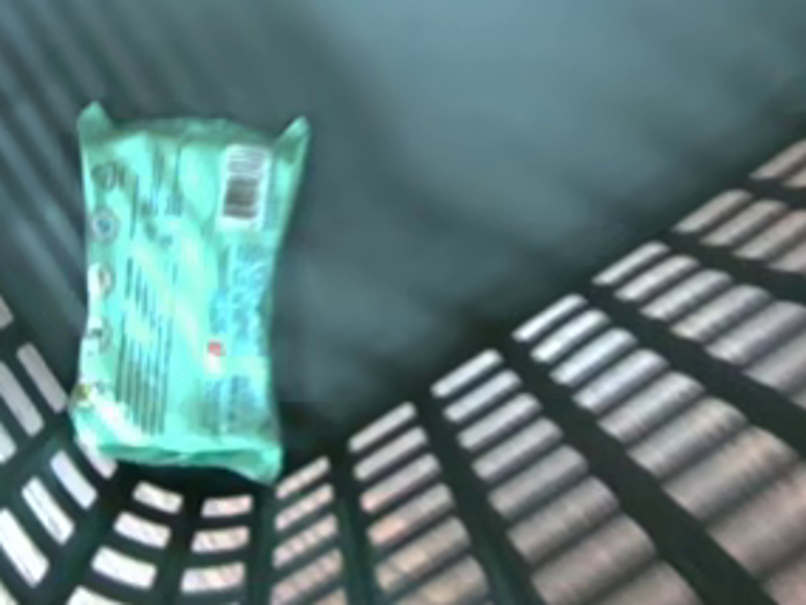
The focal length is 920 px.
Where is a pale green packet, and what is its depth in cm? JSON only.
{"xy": [190, 182], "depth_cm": 32.9}
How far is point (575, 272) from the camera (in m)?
0.359
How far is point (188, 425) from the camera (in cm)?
32.0
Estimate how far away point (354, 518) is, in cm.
28.5
